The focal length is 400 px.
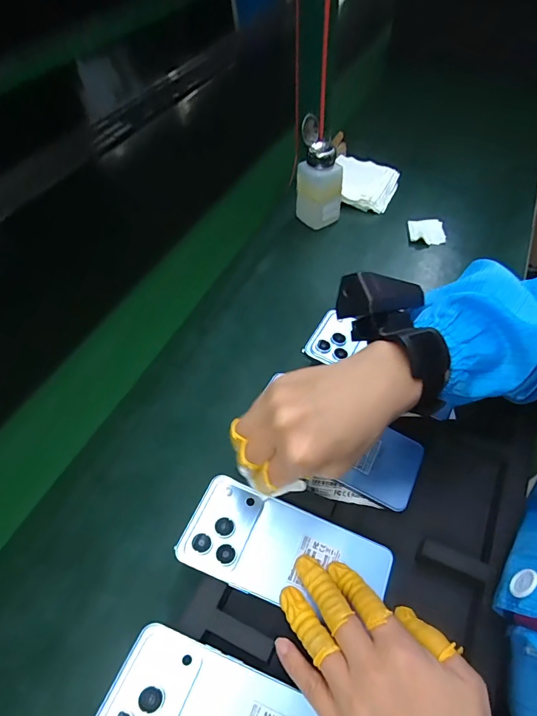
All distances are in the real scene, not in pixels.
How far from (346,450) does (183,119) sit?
148.8 cm

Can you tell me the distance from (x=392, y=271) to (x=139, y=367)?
374mm

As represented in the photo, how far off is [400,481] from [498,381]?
0.396 feet

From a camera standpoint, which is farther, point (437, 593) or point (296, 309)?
point (296, 309)

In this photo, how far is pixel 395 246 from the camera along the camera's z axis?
0.62 m

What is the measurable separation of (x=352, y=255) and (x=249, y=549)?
44.9 cm

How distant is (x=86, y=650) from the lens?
0.29 metres

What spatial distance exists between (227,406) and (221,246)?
0.42m

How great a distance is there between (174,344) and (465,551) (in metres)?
0.38

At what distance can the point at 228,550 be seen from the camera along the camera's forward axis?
0.954 ft

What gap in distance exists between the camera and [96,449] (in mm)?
407

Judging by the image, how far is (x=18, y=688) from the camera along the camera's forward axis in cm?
27.5

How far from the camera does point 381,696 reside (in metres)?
0.20

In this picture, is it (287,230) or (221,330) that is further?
(287,230)

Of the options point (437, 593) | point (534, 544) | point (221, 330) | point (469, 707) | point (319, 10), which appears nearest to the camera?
point (469, 707)

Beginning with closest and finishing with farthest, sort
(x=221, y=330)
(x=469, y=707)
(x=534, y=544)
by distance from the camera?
1. (x=469, y=707)
2. (x=534, y=544)
3. (x=221, y=330)

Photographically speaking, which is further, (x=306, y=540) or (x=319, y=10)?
(x=319, y=10)

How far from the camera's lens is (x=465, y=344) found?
280mm

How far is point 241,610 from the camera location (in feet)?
0.89

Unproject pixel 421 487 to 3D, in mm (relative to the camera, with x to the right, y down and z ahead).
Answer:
(142, 123, 345)

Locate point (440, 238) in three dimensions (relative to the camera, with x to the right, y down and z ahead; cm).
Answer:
(25.5, -16.1, 61.1)

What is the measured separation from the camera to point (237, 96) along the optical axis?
160.9cm

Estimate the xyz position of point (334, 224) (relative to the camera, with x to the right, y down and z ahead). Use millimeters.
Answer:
(107, -189, 657)
